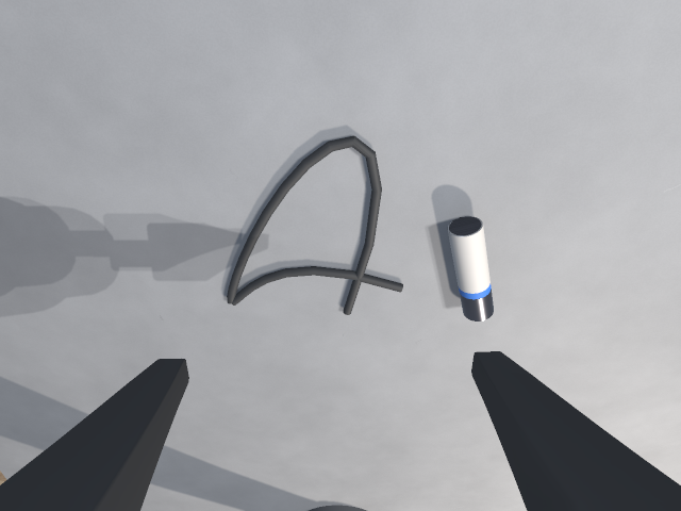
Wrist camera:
Prompt: What depth would a depth sensor at the camera report for the battery @ column 471, row 267?
(A) 12 cm
(B) 23 cm
Response: B

Prompt: From the spot at column 380, row 43, how far is the battery @ column 471, row 267?
(A) 8 cm
(B) 12 cm
Response: B

Prompt: From the spot at column 666, row 398, how far is the spot at column 558, row 0?
(A) 17 cm
(B) 31 cm
(C) 9 cm
Response: B

Prompt: I'd like to know the distance between the spot at column 228, row 23 and the spot at column 253, row 79.
(A) 1 cm
(B) 2 cm
Response: B

